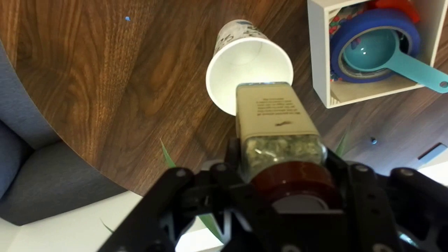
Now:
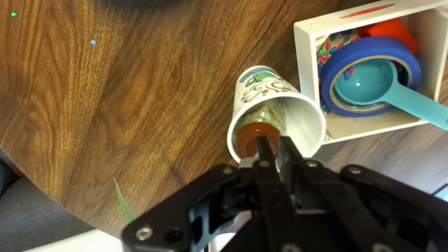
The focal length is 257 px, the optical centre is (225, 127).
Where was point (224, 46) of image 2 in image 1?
[244, 20]
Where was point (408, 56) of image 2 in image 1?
[409, 26]
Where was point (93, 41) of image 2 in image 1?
[127, 17]
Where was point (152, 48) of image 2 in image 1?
[179, 23]
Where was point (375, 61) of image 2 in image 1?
[379, 31]
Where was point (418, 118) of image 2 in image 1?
[416, 82]
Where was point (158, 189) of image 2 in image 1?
[182, 152]
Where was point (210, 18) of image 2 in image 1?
out of view
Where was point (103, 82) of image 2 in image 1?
[135, 55]
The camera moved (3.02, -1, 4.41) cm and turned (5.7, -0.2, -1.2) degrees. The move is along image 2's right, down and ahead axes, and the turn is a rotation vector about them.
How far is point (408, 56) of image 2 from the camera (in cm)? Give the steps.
Same point in image 1: (409, 26)
Lens distortion: small
With the camera's turn undone = (409, 26) rotated by (-5.7, 0.2, 1.2) degrees = (406, 58)
Parallax in x = 406 - 408 = -2 px, too small to triangulate
Depth ~ 25.8 cm
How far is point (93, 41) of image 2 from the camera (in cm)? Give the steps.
Same point in image 1: (127, 17)
Lens distortion: small
With the camera's turn undone = (127, 17) rotated by (-5.7, 0.2, 1.2) degrees = (134, 44)
Parallax in x = 134 - 93 = 41 px
Pixels from centre = 134 - 225 = -91 px
Depth = (focal length * move right - pixels from centre * move ahead) / parallax = (257 * 3.02 - (-91) * 4.41) / 41 = (776.14 - (-401.31)) / 41 = 1177.45 / 41 = 28.7 cm
